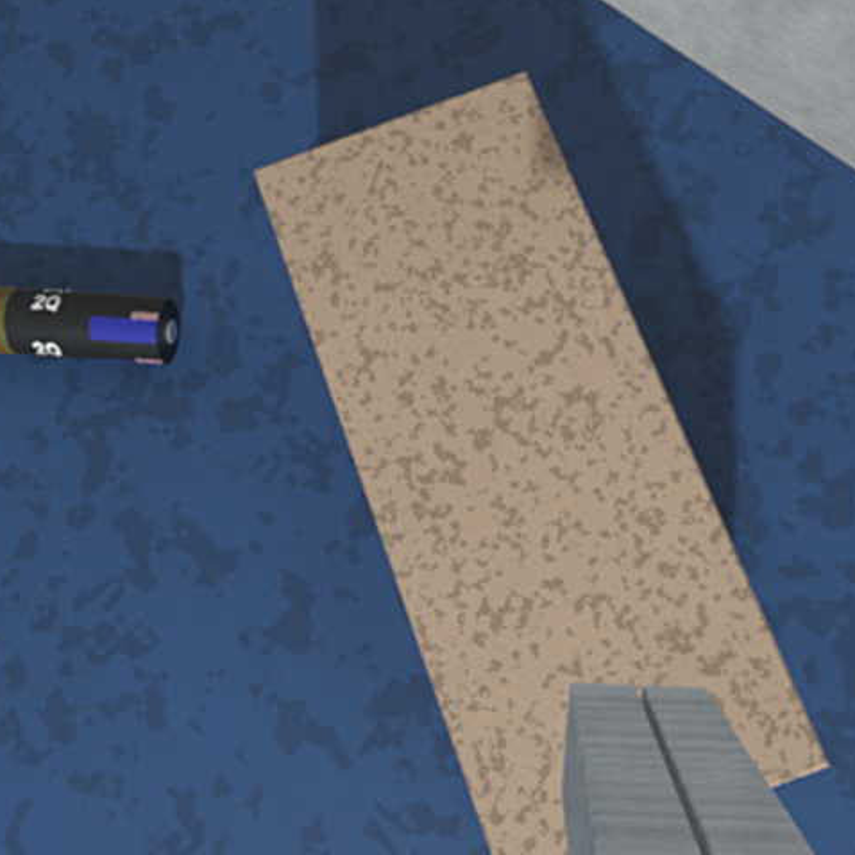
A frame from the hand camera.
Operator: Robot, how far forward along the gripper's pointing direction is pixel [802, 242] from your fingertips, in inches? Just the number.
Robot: 9
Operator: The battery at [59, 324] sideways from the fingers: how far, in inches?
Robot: left: 5
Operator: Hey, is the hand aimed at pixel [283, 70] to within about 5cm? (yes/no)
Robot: No
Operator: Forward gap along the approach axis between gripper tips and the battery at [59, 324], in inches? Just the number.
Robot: 8
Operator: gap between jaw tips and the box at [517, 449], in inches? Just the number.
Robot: 4
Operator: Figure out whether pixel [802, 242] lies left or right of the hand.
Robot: right
